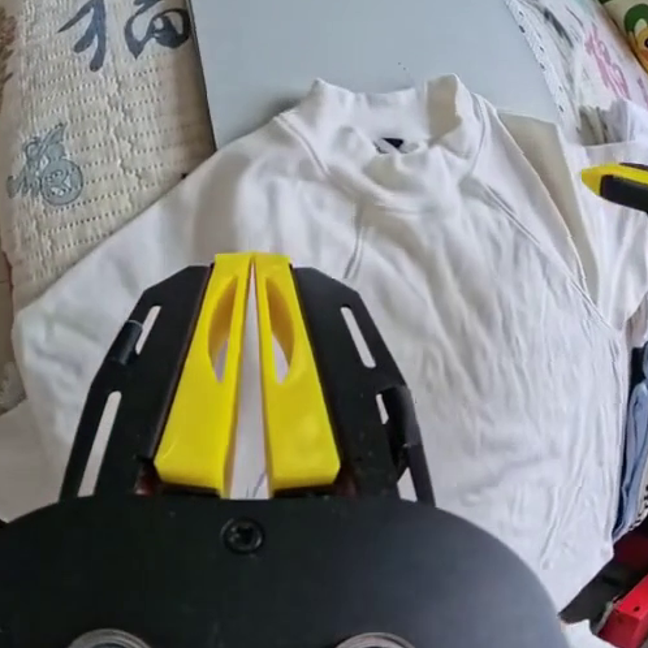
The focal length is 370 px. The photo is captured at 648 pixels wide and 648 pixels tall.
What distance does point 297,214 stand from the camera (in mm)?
238

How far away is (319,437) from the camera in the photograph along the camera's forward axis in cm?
7.3

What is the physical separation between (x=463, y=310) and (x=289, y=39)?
27.1 cm

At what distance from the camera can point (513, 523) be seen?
1.166 feet

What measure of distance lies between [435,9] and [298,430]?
45.4 cm

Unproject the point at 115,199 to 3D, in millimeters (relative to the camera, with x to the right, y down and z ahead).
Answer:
(-140, -81, 208)

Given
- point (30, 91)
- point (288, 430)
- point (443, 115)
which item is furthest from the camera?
point (443, 115)

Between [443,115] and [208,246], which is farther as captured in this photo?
[443,115]

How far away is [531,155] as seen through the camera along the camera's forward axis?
35.5cm

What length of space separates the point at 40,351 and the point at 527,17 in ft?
2.424

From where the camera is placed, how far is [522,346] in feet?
1.116

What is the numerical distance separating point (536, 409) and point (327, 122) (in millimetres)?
343

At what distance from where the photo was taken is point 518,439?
0.343 m

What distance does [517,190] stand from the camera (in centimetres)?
33.2

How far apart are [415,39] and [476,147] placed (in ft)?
0.414

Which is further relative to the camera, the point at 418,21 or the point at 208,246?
the point at 418,21

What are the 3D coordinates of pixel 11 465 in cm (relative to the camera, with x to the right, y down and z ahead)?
(-33.1, 18.0, 29.8)

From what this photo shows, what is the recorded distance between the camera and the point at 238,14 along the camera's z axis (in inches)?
8.81

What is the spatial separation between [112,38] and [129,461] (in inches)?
12.18

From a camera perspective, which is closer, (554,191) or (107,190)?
(107,190)

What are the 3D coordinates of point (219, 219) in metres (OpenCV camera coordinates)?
(-0.066, -0.066, 0.219)

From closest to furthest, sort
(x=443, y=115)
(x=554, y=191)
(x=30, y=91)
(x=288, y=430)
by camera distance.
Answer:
1. (x=288, y=430)
2. (x=30, y=91)
3. (x=443, y=115)
4. (x=554, y=191)

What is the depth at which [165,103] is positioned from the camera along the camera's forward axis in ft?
0.710
